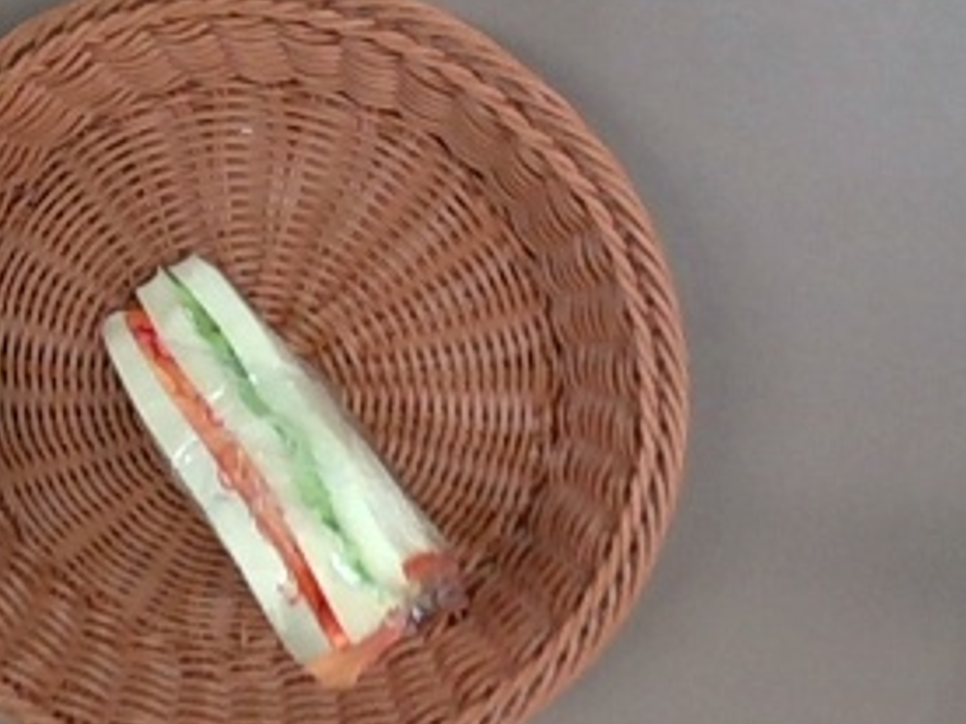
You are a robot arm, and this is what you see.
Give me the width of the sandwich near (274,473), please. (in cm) Roughly 5.3 centimetres.
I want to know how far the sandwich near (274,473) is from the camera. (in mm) I'd say 421 millimetres.
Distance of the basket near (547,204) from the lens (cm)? It's roughly 44.9 centimetres from the lens.
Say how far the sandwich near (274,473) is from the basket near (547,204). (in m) It comes to 0.128 metres.
